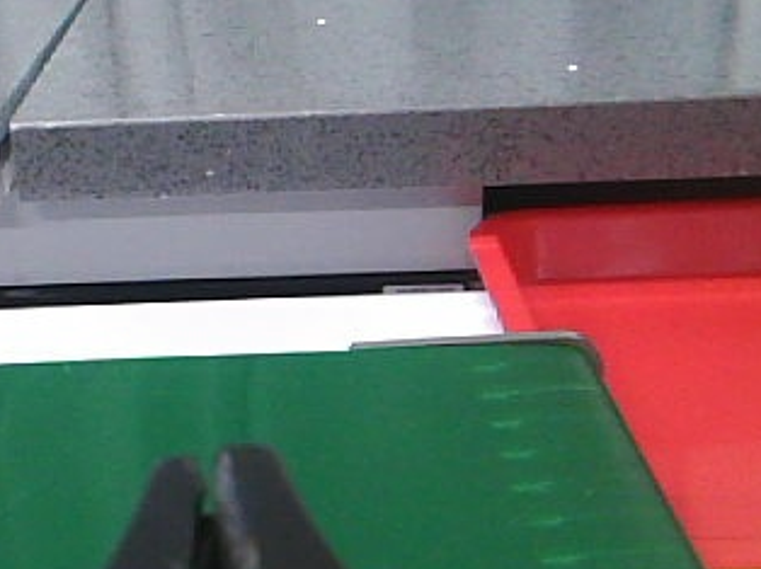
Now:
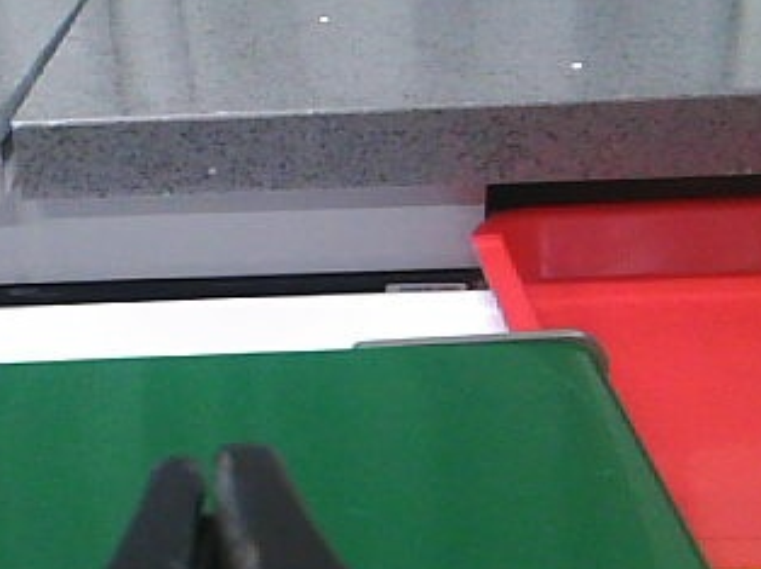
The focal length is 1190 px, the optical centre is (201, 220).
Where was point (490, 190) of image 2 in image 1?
[487, 191]
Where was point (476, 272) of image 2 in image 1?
[472, 273]
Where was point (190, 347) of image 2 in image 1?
[187, 348]
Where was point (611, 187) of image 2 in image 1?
[608, 189]
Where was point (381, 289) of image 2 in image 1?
[378, 290]
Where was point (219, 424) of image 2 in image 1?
[217, 425]
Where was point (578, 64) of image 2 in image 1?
[574, 66]
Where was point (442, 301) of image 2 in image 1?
[439, 302]
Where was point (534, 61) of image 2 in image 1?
[530, 63]
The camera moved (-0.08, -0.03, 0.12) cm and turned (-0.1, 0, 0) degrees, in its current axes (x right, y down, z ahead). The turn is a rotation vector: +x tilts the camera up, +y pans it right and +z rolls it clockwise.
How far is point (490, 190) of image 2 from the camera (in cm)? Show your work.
Same point in image 1: (487, 191)
Lens distortion: small
Without the rotation = (487, 191) rotated by (0.1, 0, 0) degrees = (487, 189)
Shift in x = 487 - 490 = -3 px, too small to triangulate
Depth: about 55.1 cm
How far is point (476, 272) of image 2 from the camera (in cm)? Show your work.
Same point in image 1: (472, 273)
Lens distortion: small
Without the rotation = (472, 273) rotated by (0.1, 0, 0) degrees = (472, 271)
Shift in x = 472 - 476 = -4 px, too small to triangulate
Depth: about 57.3 cm
